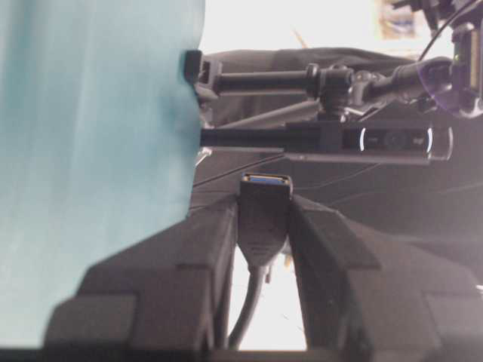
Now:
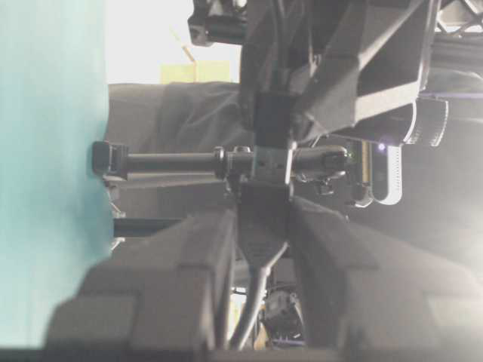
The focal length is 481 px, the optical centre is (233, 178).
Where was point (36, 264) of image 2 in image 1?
[116, 134]
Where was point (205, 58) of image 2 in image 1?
hidden
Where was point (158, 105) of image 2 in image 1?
[267, 67]
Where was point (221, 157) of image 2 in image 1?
[314, 74]
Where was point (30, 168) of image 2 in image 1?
[116, 39]
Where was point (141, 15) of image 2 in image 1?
[265, 13]
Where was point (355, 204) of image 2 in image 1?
[463, 113]
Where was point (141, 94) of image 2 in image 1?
[251, 58]
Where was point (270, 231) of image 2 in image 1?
moved
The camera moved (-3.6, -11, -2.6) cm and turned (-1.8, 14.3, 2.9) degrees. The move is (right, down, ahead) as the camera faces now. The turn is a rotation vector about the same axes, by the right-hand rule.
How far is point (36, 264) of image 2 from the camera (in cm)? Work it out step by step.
Same point in image 1: (116, 134)
Lens distortion: small
With the camera's turn undone = (116, 134) rotated by (1.8, -14.3, -2.9) degrees = (-26, 123)
Shift in y = 123 − 264 = -141 px
Pixels from centre = 123 − 178 = -55 px
Depth = (focal length × move down − pixels from centre × move ahead) / shift = (481 × (-11) − (-55) × (-2.6)) / (-141) = (-5291 − 143) / (-141) = -5434 / (-141) = 38.5 cm
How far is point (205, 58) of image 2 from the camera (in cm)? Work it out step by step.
Same point in image 1: hidden, so can't triangulate
Depth by eye ≈ 359.2 cm
